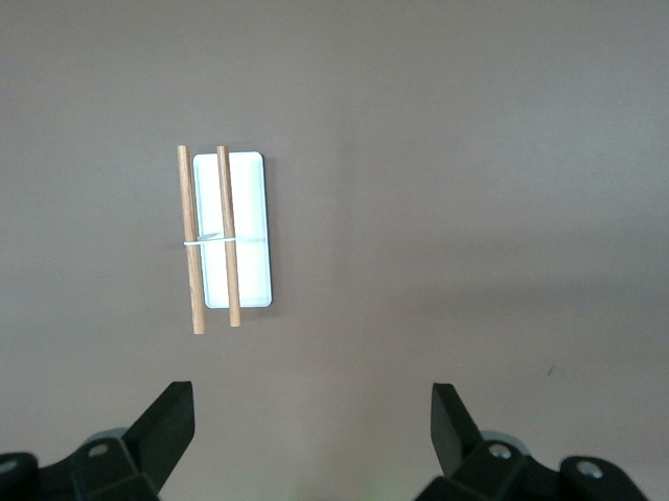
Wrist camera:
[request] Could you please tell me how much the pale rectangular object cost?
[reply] Sorry, I can't tell from the photo.
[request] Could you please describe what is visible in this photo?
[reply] A pale, rounded rectangular object lies on a plain greyish surface, with two thin rods beside and across it joined by a thin white strip. Two black gripper fingers reach in from the bottom left and bottom right corners. The rest of the surface looks empty apart from soft shadows and a small dark mark on the right.
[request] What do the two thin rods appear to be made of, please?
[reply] They appear to be wood.
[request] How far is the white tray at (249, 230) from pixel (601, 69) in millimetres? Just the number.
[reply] 580
